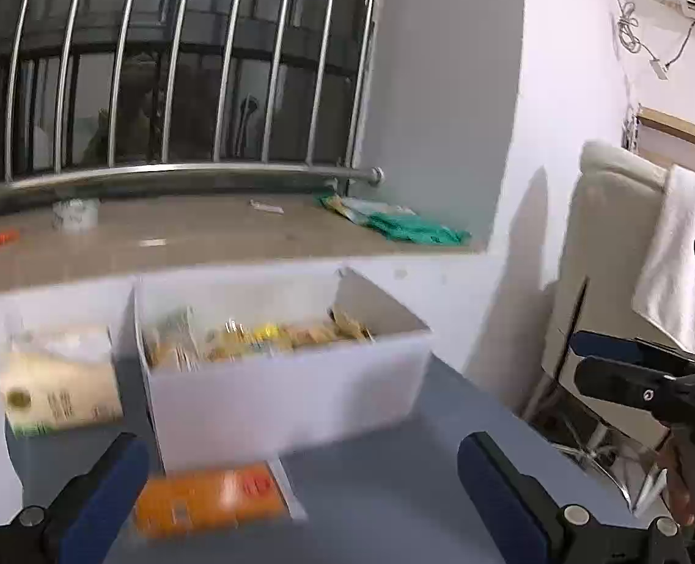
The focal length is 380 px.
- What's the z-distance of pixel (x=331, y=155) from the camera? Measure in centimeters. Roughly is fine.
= 111
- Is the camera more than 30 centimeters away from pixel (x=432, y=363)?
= Yes
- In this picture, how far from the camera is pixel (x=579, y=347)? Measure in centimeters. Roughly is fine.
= 24
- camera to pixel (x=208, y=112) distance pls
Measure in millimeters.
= 816
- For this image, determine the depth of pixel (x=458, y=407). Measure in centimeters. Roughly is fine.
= 46
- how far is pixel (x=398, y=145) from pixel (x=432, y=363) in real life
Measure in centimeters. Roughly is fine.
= 70
